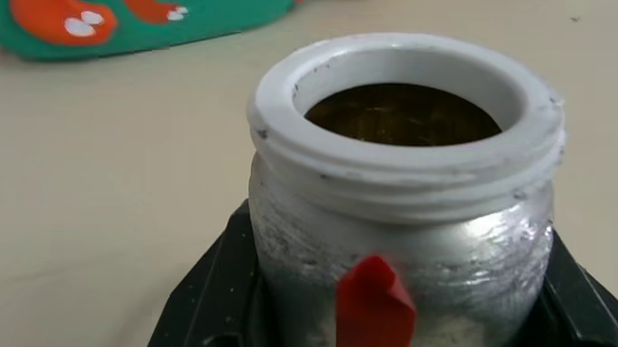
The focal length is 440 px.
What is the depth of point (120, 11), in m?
0.265
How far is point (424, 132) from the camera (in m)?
0.077
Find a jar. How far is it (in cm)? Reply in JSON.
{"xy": [456, 213], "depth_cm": 5.3}
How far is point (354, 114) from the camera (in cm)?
7.6
